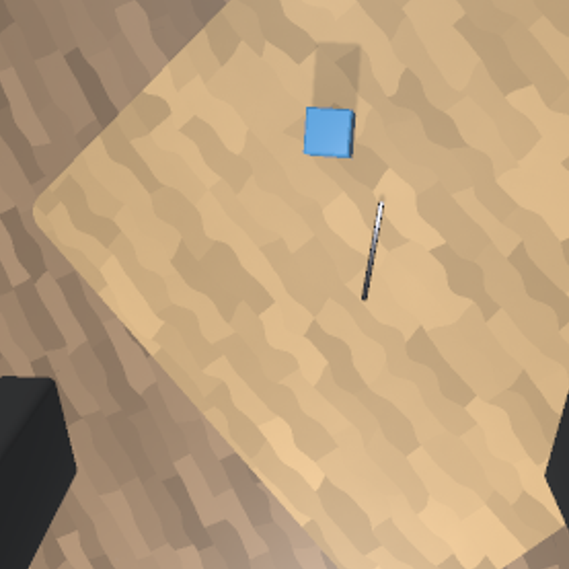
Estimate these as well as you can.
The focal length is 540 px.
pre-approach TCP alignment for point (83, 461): left by 0.15 m and down by 0.21 m
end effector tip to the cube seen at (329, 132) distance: 0.21 m
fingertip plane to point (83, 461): 0.18 m
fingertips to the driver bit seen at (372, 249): 0.22 m
